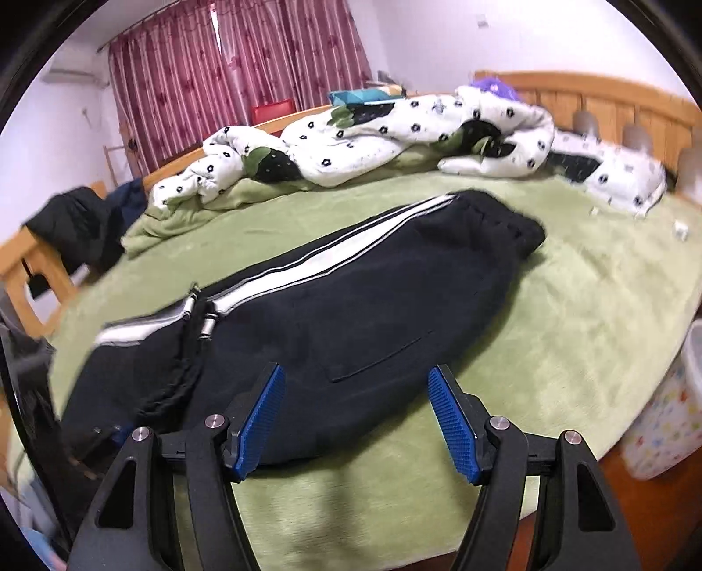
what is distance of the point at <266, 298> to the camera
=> 30.8 centimeters.
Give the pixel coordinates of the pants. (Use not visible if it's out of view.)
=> <373, 307>
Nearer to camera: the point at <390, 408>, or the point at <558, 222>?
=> The point at <390, 408>.
